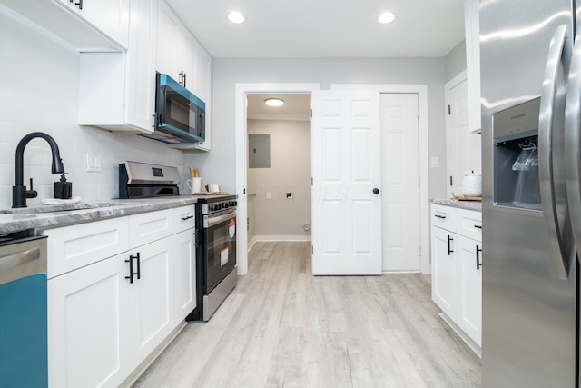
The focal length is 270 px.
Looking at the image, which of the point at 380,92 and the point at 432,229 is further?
the point at 380,92

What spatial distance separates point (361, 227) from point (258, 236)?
8.12 feet

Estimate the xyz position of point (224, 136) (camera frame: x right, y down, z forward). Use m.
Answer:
(-0.75, -0.65, 3.07)

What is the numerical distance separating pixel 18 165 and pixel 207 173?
1.84 m

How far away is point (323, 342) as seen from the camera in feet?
5.61

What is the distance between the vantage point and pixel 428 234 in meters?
3.07

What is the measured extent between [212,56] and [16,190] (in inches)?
94.1

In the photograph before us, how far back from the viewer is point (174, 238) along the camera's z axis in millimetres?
1713

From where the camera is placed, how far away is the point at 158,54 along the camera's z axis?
6.66ft

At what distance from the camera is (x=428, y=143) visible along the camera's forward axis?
305cm

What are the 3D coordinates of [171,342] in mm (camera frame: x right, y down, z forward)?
(-760, 942, 1720)

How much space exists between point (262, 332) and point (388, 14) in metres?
2.72

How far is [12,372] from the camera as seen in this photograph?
2.39 feet

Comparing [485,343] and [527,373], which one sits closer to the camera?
[527,373]

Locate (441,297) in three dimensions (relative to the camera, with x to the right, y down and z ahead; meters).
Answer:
(1.06, 0.73, 1.90)

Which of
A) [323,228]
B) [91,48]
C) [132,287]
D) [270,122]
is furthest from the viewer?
[270,122]

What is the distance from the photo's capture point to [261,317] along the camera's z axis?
2037 millimetres

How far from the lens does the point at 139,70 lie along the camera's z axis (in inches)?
70.6

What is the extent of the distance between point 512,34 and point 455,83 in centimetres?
227

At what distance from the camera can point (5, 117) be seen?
1274 millimetres

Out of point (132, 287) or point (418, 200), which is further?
point (418, 200)

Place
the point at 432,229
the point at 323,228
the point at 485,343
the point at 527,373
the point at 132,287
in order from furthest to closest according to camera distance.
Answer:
the point at 323,228 → the point at 432,229 → the point at 132,287 → the point at 485,343 → the point at 527,373

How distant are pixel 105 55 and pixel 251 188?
11.0 ft
